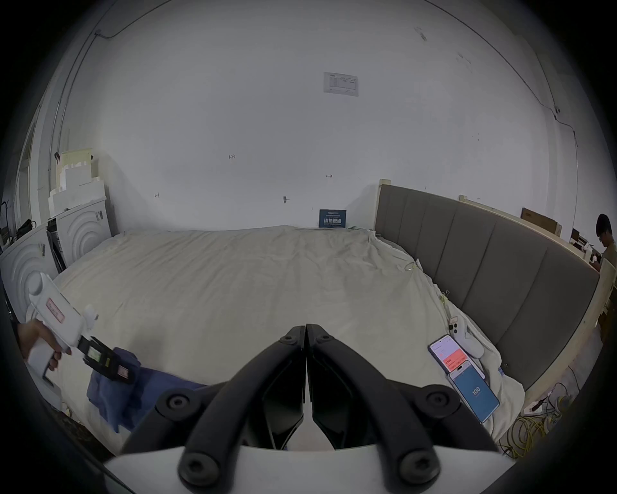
Operator: How far back from the lens is the point at column 277, row 221 (m)?
Robot: 1.165
Operator: Let me check the distance from the point at column 402, row 338 to the point at column 177, row 188. Use m.
Robot: 1.457
Operator: The point at column 402, row 338: less than 0.3 meters from camera?
Robot: No.
Operator: Find the distance between the point at column 375, row 138 and the point at column 277, row 221. Use m.
Robot: 0.843
